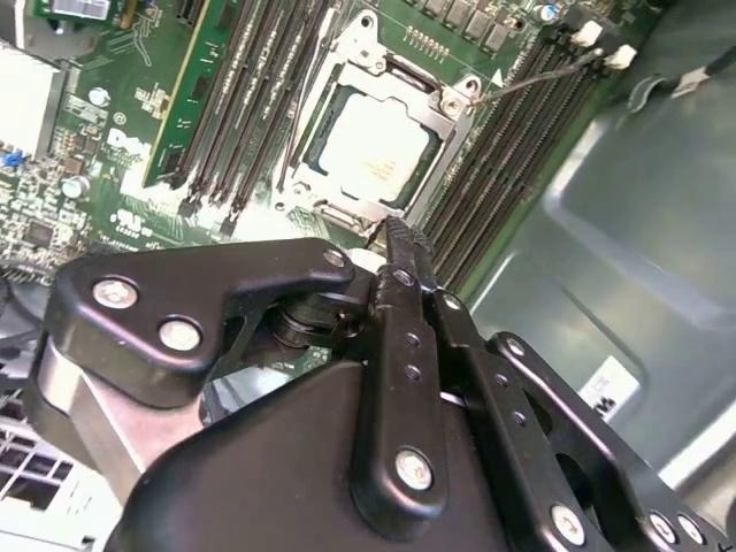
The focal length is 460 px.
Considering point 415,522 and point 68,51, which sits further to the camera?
point 68,51

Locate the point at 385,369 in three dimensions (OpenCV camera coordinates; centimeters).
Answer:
(0.4, 1.7, 8.0)

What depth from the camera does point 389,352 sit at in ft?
0.278

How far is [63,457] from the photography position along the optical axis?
23.3cm

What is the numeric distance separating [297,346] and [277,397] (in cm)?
3.5

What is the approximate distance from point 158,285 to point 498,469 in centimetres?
6.4

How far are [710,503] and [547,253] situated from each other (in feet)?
0.392

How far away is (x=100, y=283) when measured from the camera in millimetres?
69

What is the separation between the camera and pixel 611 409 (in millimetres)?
153

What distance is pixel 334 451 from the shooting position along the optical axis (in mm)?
68

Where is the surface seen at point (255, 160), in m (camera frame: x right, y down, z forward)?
(-0.053, -0.054, 0.218)

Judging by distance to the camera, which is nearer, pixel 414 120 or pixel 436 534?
pixel 436 534

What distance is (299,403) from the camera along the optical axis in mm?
73

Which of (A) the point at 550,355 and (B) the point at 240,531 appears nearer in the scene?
(B) the point at 240,531

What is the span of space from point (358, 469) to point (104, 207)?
21.4 centimetres

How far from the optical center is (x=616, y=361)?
159 millimetres

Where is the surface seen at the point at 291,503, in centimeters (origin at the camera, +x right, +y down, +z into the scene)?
(-0.9, 2.9, 5.7)

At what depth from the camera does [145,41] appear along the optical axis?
7.65 inches

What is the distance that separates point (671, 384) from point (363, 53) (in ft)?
0.564

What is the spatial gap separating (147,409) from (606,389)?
0.489 ft

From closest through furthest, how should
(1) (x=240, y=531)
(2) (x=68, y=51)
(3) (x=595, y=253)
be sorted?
(1) (x=240, y=531) < (2) (x=68, y=51) < (3) (x=595, y=253)

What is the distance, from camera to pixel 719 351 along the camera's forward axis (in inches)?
5.01

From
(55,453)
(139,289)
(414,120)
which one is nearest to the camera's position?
(139,289)
